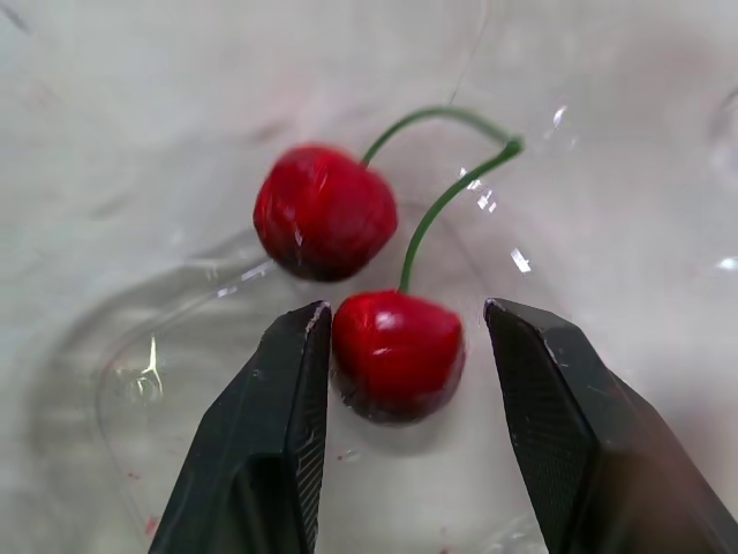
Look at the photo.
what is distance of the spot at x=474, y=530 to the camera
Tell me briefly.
The spot at x=474, y=530 sits about 11 centimetres away.
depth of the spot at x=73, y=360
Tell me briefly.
I'd say 11 centimetres.
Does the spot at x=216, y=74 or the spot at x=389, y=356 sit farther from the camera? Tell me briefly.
Farther: the spot at x=216, y=74
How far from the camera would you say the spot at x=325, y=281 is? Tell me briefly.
About 11 centimetres from the camera.
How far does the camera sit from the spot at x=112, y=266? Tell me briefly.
It's roughly 11 centimetres from the lens.
